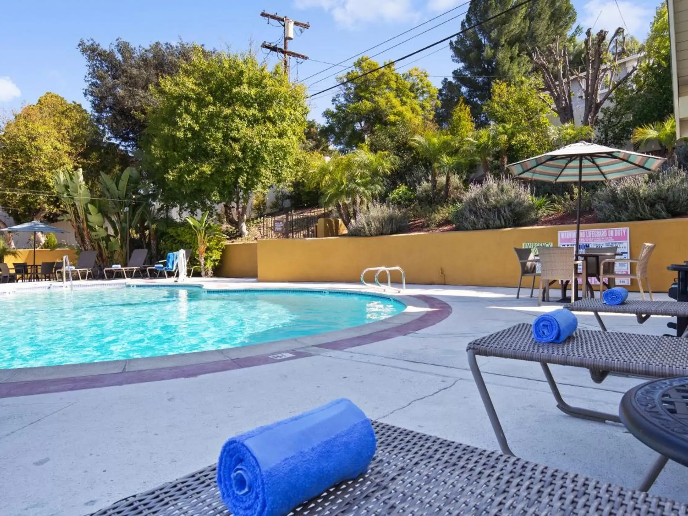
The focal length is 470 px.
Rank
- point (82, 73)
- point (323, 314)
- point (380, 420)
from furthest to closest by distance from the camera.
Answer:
point (82, 73)
point (323, 314)
point (380, 420)

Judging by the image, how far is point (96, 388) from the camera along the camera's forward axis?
3.06 m

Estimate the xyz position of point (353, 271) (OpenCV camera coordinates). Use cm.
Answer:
(27, 37, 1272)

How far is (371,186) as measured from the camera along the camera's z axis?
13852 millimetres

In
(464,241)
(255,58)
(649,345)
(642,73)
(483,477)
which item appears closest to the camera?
(483,477)

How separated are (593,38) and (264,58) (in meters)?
11.4

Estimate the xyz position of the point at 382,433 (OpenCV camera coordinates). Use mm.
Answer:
(94, 423, 1137)

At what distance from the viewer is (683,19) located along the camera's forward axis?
4712mm

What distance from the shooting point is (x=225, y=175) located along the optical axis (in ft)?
51.5

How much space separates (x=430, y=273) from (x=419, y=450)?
33.9 ft

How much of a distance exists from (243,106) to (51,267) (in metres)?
9.18

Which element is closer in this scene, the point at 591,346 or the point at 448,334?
the point at 591,346

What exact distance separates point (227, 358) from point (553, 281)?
4.81 metres

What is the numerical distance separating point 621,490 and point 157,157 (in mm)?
17320

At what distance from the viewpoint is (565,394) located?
259 centimetres

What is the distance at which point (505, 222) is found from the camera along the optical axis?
10.1m

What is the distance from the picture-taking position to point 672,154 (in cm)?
1023

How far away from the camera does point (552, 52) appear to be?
1732 cm

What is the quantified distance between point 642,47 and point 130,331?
18010 millimetres

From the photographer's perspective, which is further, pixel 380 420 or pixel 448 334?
pixel 448 334

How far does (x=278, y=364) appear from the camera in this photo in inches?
139

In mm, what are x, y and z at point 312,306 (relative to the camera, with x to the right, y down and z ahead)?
(-576, 905, 8940)

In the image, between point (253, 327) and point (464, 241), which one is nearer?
point (253, 327)
